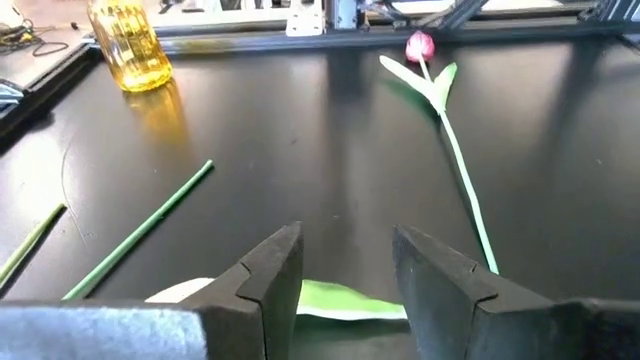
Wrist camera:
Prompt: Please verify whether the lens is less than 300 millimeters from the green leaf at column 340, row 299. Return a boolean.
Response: true

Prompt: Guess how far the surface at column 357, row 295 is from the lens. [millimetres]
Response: 174 millimeters from the camera.

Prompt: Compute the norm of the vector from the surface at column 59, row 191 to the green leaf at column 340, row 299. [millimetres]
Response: Around 258 millimeters.

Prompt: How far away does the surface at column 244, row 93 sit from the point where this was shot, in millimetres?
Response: Approximately 370 millimeters.

